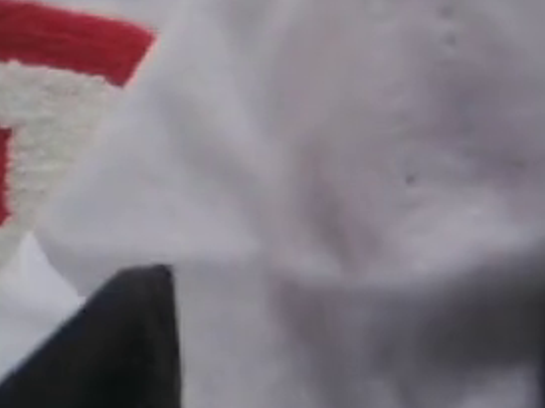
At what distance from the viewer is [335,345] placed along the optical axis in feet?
0.45

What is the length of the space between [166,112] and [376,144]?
1.49 inches

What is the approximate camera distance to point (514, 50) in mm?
122

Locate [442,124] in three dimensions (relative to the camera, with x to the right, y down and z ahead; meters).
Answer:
(0.022, -0.010, 0.126)

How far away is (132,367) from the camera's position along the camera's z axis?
3.99 inches

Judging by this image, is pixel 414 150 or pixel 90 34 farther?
pixel 90 34

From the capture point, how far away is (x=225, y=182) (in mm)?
148

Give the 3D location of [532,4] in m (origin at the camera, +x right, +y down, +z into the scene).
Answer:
(0.033, -0.025, 0.121)

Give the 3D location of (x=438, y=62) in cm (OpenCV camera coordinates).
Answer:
(2.1, -1.8, 12.5)

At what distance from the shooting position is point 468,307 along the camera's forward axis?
0.422ft

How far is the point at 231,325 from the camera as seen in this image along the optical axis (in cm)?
14.7

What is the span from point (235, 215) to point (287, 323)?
1.8 centimetres

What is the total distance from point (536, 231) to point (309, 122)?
0.114 ft

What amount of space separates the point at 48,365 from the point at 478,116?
0.06m

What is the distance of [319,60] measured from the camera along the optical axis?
135mm

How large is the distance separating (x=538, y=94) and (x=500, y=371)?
0.04 meters

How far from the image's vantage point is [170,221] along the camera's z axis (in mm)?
152

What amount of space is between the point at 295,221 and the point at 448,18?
37 millimetres

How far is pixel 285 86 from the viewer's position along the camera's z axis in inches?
5.55
